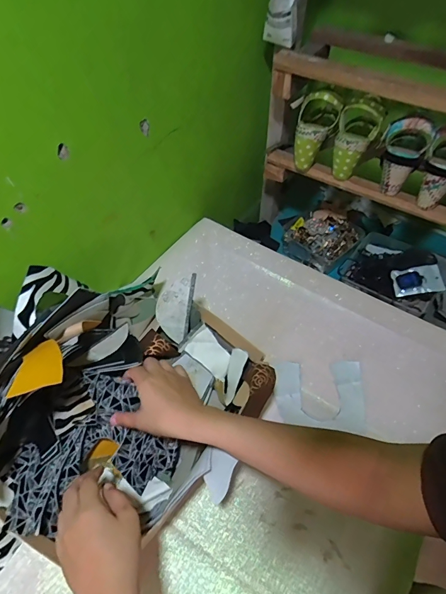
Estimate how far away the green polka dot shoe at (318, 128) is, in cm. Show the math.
Opposite edges: (328, 89), (298, 171)
True size across the line of sight ≈ 17.7 cm
Size in the image = √((328 - 298)² + (171 - 89)²) = 87 px
Focal length ≈ 370 px
Depth = focal length × true size / size in the image = 370 × 17.7 / 87 = 75.3 cm
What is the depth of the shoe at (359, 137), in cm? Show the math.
Opposite edges: (369, 94), (338, 180)
True size across the line of sight ≈ 17.7 cm
Size in the image = √((369 - 338)² + (180 - 94)²) = 91 px
Depth = focal length × true size / size in the image = 370 × 17.7 / 91 = 72.0 cm
